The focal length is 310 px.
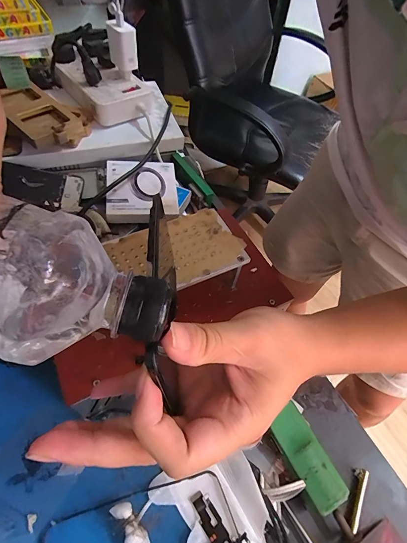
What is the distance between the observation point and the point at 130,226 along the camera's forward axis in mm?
463

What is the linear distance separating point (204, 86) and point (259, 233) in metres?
0.72

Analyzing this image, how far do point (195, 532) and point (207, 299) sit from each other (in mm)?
209

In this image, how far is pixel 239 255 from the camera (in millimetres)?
318

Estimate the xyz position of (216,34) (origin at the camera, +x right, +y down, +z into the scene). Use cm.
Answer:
(4.5, -79.2, 102.7)

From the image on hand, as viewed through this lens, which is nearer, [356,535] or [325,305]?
[356,535]

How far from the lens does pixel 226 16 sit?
1.02 metres

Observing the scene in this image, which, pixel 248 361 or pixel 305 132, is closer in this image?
pixel 248 361

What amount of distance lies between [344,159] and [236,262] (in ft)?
1.12

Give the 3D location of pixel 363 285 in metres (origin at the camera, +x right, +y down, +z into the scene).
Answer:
(0.291, 0.025, 0.559)

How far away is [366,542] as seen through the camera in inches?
11.73

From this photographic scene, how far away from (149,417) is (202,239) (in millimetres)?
205

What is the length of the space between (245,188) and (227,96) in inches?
19.72

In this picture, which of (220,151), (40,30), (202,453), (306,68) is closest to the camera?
(202,453)

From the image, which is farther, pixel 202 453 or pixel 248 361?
pixel 248 361

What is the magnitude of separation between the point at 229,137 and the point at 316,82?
0.63 meters

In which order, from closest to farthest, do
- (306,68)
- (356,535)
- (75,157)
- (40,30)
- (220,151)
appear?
(356,535) → (75,157) → (40,30) → (220,151) → (306,68)

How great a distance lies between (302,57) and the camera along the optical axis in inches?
58.24

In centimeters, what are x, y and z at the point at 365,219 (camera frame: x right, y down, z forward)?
(25.9, -8.3, 49.2)

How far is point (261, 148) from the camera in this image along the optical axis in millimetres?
1246

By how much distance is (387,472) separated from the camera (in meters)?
0.34

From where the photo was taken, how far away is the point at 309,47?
4.755ft

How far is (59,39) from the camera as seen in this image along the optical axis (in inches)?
20.75
